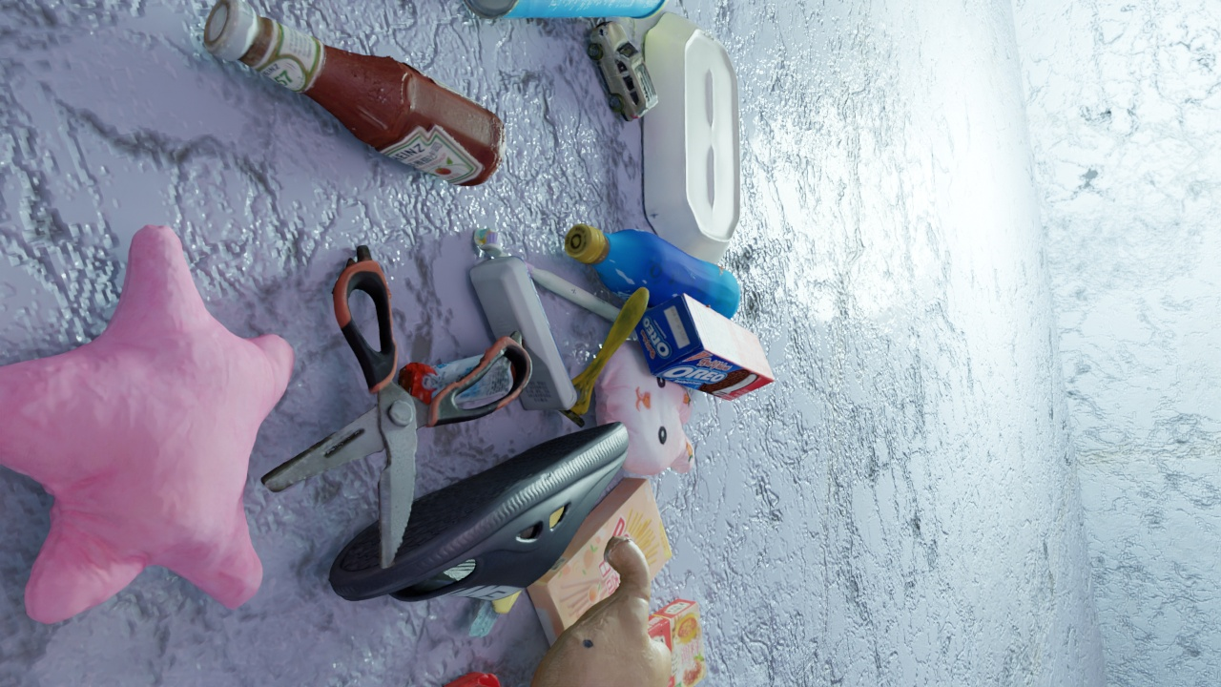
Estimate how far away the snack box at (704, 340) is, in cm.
82.4
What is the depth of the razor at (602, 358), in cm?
72.5
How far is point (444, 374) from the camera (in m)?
0.605
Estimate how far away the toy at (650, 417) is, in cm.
79.4
